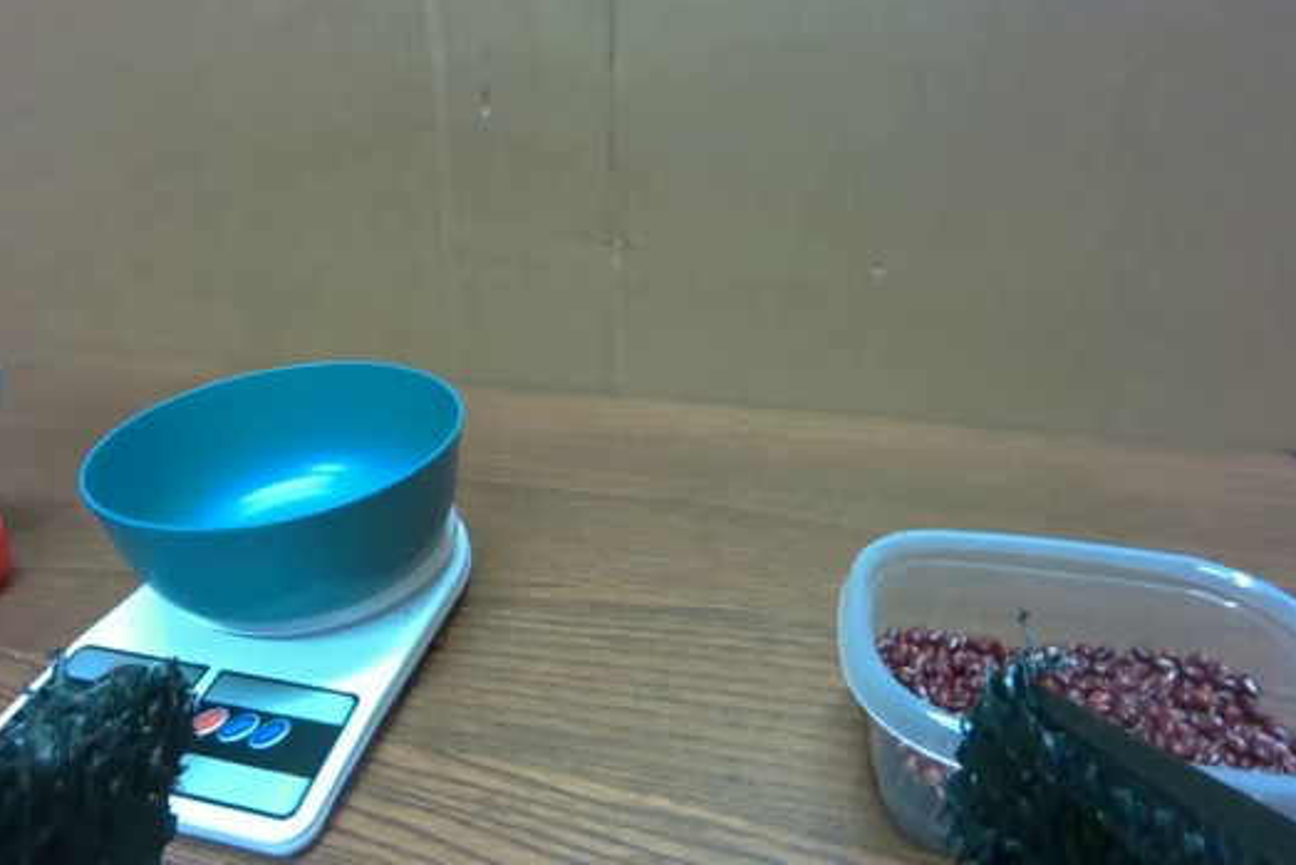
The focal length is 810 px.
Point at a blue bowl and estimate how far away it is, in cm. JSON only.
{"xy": [268, 489], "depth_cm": 43.4}
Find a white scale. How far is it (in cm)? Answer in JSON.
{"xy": [301, 692], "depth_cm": 33.0}
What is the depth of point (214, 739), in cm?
31.3
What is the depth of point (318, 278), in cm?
69.5
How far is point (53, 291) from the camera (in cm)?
78.9
